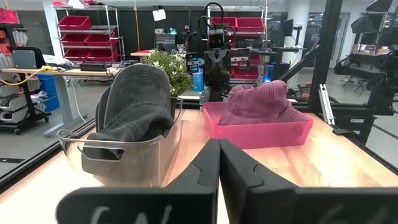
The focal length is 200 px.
fingertips → the maroon hat at (258, 102):
404 mm
fingertips → the pink tray at (261, 134):
425 mm
